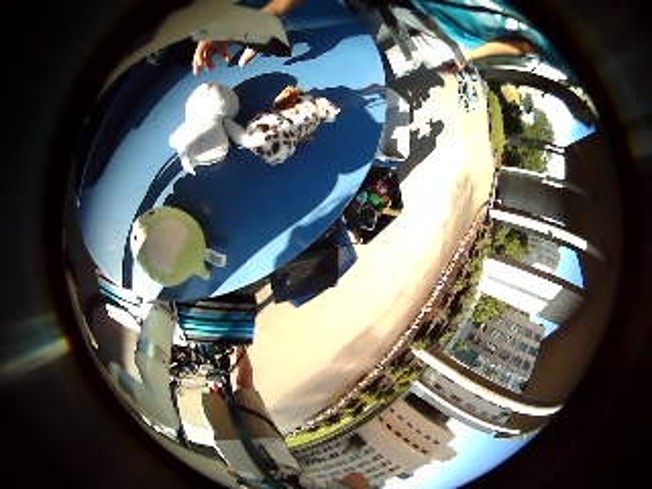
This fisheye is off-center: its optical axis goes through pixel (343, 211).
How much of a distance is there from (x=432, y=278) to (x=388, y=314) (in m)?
1.655

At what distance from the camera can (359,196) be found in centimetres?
107.4

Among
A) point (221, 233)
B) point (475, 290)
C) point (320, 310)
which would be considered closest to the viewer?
point (221, 233)

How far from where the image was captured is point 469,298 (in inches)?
168.40

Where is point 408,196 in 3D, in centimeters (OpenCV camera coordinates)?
(88.1, -40.0, 188.3)

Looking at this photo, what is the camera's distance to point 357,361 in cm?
242.0

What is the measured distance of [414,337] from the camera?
12.192ft

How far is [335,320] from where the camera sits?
1.694 meters

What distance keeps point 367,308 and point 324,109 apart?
2.272 m

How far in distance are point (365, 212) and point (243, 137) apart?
1.007m

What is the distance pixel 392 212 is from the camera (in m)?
1.214

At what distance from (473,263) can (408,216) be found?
502.1 centimetres

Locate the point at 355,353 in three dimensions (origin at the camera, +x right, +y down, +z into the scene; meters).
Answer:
(0.260, 2.242, 2.246)

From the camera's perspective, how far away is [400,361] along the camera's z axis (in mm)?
3632

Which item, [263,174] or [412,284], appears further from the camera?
[412,284]

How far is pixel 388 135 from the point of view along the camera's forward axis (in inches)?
29.85

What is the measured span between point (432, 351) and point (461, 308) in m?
1.987

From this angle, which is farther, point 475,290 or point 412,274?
point 475,290

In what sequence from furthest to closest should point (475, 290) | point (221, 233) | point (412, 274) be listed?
point (475, 290) > point (412, 274) > point (221, 233)

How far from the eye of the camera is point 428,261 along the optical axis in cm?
281.7

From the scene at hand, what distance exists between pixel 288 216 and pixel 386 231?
160.9 cm

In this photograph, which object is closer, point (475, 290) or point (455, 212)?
point (455, 212)

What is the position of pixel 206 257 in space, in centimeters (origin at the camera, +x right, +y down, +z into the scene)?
(-23.4, 5.3, 21.0)
